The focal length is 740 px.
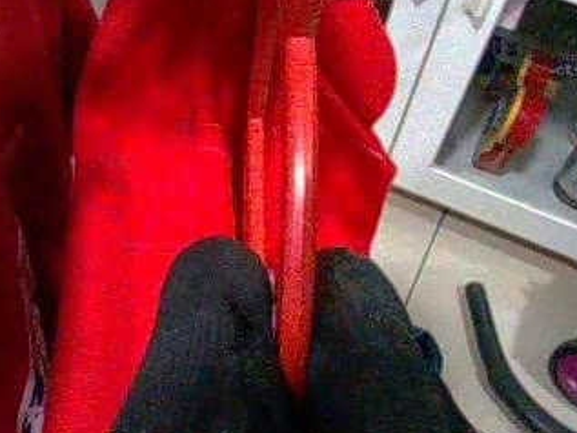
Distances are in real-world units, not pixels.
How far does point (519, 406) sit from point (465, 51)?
463 mm

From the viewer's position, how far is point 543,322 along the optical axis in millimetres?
1132

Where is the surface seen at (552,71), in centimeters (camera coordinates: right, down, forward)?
(33.9, -18.8, 99.7)

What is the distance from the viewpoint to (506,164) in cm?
113.3

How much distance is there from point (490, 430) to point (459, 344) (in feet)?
0.425

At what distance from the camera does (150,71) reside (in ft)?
0.661

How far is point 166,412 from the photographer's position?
0.064 meters

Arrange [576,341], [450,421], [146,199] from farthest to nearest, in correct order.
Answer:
[576,341]
[146,199]
[450,421]

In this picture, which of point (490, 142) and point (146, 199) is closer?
point (146, 199)

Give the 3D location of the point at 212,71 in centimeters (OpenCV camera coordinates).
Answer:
(-2.1, -4.0, 20.1)

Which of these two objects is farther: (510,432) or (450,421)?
(510,432)

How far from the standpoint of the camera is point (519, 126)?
42.12 inches

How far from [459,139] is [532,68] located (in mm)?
160

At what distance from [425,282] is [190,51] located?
0.990 m

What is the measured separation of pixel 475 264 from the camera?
1188 millimetres

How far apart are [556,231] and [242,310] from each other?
1089mm

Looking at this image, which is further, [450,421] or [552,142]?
[552,142]

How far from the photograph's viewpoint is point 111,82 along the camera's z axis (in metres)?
0.201

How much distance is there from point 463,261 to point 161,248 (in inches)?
41.74

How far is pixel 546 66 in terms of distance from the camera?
99.6 centimetres

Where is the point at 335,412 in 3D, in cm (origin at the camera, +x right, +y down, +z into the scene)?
(0.4, 1.8, 6.8)

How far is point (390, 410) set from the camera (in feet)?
0.217

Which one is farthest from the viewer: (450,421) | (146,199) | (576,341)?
(576,341)
